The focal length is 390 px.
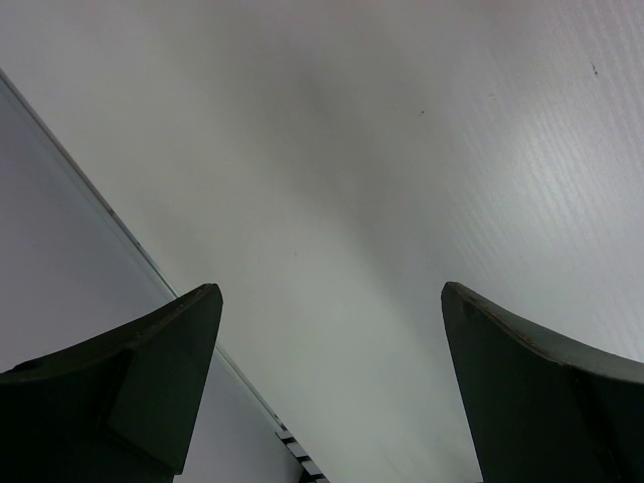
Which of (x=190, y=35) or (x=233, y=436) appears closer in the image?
(x=190, y=35)

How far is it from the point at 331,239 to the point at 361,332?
3.24 inches

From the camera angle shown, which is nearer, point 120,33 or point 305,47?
point 305,47

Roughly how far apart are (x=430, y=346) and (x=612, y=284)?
0.12 meters

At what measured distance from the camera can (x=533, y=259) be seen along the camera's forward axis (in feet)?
0.79

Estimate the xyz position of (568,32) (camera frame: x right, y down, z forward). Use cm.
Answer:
(11.7, -10.1, 18.8)

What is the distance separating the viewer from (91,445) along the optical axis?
0.07m

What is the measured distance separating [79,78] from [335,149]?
21.0 centimetres

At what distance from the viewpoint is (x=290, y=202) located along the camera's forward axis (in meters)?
0.28

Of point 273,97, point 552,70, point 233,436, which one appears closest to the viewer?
point 552,70

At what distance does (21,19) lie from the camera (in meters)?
0.29

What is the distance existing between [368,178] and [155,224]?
0.642 feet

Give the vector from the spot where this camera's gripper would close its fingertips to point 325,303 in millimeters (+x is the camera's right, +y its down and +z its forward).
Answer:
(-2, 29, 163)

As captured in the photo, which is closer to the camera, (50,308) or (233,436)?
(50,308)

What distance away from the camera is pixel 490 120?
216 millimetres

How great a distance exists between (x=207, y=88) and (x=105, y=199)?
157 millimetres

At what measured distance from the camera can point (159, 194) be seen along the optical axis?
0.32m

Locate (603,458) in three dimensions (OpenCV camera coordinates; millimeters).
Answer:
(45, 35, 63)

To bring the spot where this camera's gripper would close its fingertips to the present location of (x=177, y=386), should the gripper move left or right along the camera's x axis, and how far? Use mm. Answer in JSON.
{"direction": "left", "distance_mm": 43}

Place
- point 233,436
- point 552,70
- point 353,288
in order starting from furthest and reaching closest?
point 233,436
point 353,288
point 552,70

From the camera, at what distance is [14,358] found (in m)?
0.31

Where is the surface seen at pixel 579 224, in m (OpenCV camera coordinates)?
(0.145, -0.010, 0.224)

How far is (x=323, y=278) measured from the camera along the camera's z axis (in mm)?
302

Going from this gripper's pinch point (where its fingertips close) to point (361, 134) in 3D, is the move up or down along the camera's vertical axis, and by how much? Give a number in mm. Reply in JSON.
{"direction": "up", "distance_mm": 86}

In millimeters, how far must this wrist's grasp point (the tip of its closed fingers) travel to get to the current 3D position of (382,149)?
126

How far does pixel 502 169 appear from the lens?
225 millimetres

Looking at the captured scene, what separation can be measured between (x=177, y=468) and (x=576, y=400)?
101 millimetres
